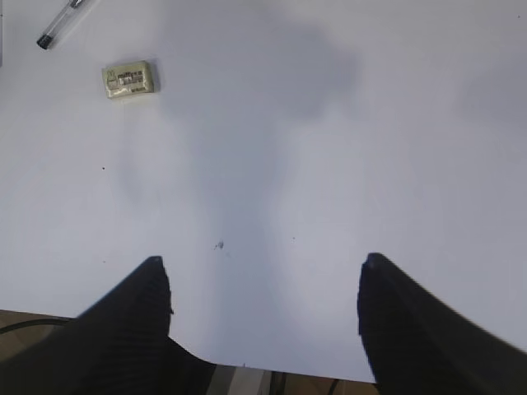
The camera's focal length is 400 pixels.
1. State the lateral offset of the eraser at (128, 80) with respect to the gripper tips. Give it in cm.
9.1 cm to the left
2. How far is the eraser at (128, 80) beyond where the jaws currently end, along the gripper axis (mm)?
196 mm
